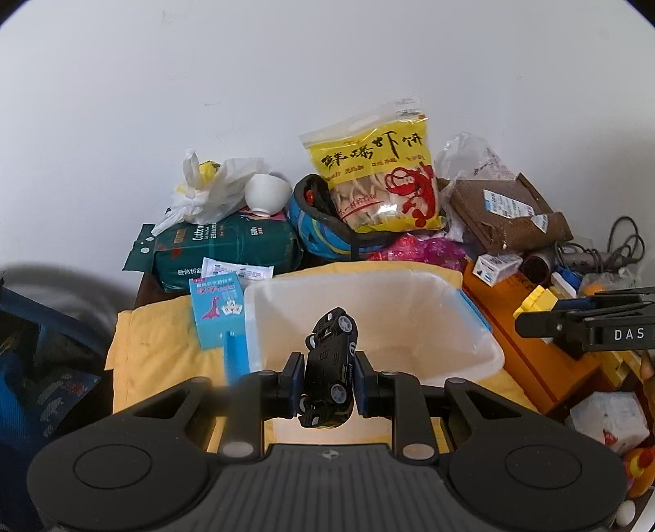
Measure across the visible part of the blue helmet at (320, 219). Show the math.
True size ~ 19.4 cm
Edges: (291, 198), (370, 254)
Size in pixels = sqrt((370 - 291)**2 + (254 - 198)**2) = 97 px
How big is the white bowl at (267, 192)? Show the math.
True size ~ 9.1 cm
Edges: (243, 190), (288, 201)
Size in pixels = sqrt((288 - 243)**2 + (201 - 190)**2) = 46 px
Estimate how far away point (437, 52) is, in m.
0.513
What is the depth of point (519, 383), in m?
0.433
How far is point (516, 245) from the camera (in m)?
0.497
